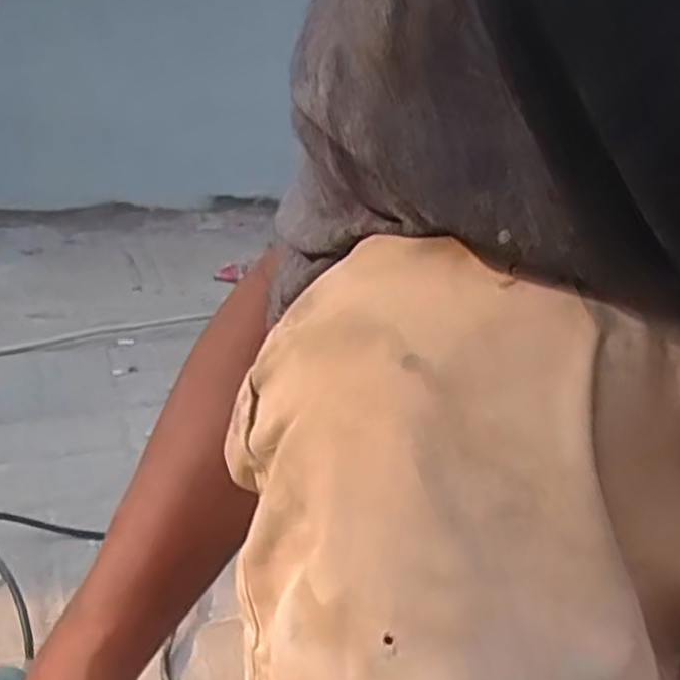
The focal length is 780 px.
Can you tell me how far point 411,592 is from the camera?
0.173 meters

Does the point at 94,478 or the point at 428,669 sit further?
the point at 94,478

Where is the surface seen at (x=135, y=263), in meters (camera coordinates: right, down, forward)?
(-0.448, -0.168, 1.691)

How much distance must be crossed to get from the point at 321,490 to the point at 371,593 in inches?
1.02

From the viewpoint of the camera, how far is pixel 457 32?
0.155 metres

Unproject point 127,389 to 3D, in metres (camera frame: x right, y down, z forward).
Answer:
(-0.308, 0.071, 1.114)

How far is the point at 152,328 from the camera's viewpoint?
4.292 ft

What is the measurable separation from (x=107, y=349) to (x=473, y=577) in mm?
1148

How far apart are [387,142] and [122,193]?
1786 millimetres

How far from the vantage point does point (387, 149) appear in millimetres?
180

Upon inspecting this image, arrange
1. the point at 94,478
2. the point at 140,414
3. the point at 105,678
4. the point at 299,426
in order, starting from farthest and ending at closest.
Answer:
1. the point at 140,414
2. the point at 94,478
3. the point at 105,678
4. the point at 299,426

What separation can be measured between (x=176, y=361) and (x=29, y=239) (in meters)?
0.700

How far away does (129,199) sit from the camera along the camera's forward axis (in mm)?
1889

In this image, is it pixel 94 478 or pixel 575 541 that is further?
pixel 94 478

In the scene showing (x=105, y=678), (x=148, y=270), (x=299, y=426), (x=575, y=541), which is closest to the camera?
(x=575, y=541)

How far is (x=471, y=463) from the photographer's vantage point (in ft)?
0.566

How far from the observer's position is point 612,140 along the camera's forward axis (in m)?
0.142

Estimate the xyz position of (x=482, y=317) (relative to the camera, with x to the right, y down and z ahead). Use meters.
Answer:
(0.031, -0.005, 0.177)

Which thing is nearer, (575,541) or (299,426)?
(575,541)

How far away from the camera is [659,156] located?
0.144 m

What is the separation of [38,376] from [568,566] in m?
1.098

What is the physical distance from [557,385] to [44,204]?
5.778ft

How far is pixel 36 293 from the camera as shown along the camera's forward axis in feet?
4.675
